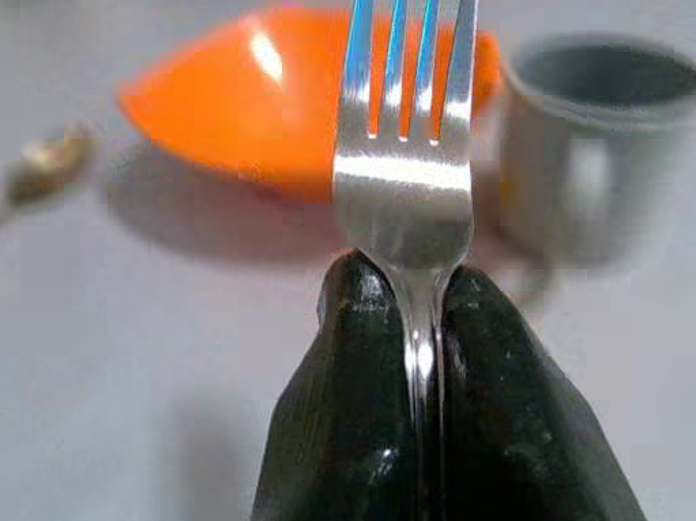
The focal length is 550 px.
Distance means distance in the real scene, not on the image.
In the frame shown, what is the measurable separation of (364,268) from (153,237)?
0.24 meters

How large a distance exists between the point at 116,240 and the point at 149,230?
17 mm

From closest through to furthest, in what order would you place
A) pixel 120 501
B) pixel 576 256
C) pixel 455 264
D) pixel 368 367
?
pixel 368 367 → pixel 455 264 → pixel 120 501 → pixel 576 256

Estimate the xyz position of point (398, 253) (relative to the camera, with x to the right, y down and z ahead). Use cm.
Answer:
(0.8, -0.1, 9.2)

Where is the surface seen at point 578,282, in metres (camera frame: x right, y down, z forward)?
(0.103, 0.010, 0.242)

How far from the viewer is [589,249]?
0.796 ft

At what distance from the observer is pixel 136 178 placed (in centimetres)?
34.3

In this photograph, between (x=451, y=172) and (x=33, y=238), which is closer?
(x=451, y=172)

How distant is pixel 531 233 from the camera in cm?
25.1

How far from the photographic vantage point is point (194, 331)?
24.8 cm

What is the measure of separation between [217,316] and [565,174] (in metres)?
0.16

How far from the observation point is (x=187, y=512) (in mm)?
188

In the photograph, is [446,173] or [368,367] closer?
[368,367]

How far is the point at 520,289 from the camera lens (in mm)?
243

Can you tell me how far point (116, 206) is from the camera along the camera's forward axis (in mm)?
324

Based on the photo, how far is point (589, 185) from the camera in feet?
0.72

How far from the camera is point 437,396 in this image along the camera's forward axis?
2.79 inches

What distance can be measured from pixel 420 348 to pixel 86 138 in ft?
1.21

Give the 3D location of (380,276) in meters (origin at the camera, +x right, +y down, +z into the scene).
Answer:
(0.005, 0.002, 0.083)

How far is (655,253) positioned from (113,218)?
0.28 meters

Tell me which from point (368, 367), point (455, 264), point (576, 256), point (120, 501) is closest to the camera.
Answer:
point (368, 367)

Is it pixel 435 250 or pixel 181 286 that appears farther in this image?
pixel 181 286

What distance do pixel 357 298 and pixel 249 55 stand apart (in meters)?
0.29
